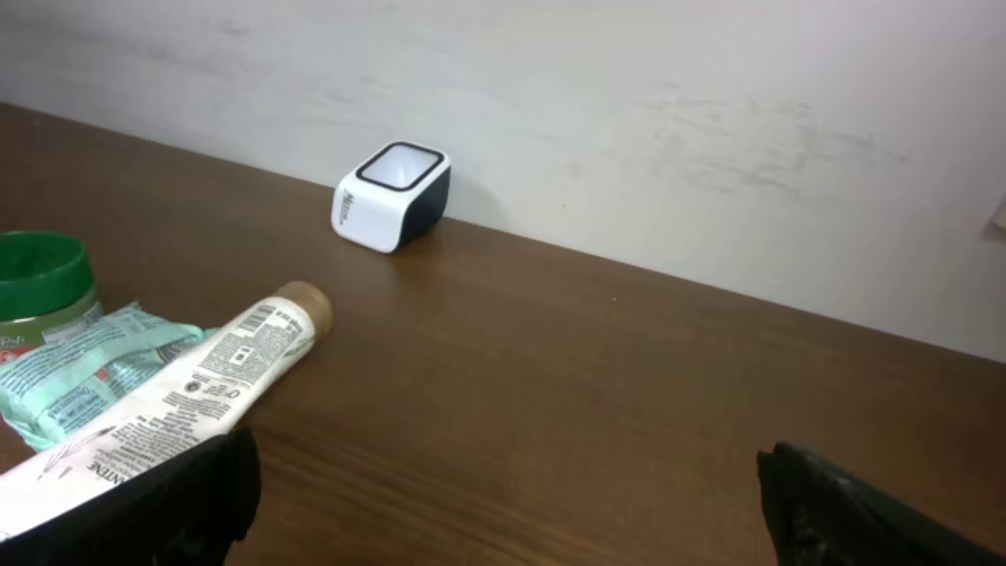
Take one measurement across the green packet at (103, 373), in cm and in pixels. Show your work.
Real size ≈ 4.4 cm
Edges: (77, 335), (120, 398)
Size in pixels = √((120 − 77)² + (398 − 335)²) = 76 px
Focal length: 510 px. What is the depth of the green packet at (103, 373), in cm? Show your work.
Depth = focal length × real size ÷ size in pixels = 510 × 4.4 ÷ 76 = 29.5 cm
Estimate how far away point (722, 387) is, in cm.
43.6
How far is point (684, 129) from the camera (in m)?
0.55
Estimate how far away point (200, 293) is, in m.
0.43
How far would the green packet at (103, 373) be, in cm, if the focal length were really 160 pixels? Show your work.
Depth = focal length × real size ÷ size in pixels = 160 × 4.4 ÷ 76 = 9.3 cm
